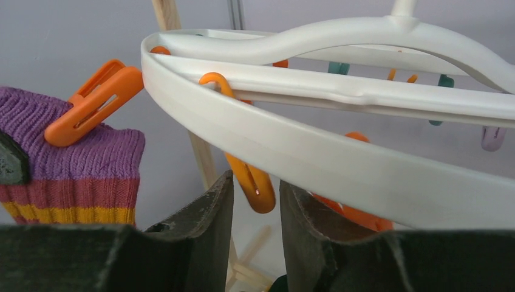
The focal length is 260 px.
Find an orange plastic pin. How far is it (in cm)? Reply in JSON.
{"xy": [252, 177], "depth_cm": 11.5}
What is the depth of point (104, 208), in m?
0.13
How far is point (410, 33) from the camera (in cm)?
12.8
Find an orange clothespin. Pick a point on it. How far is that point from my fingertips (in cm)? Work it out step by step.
Where the fingertips would meet: at (256, 175), depth ≈ 14.9 cm
Orange clothespin: at (115, 82), depth ≈ 13.9 cm
Ahead = object depth − fingertip depth = 13.9 − 14.9 = -1.0 cm
Right of the fingertips ≈ -7.6 cm
Down from the fingertips ≈ -5.1 cm
Distance = √(ahead² + right² + down²) = √((-1.0)² + (-7.6)² + (-5.1)²) = 9.2 cm
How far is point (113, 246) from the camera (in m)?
0.03
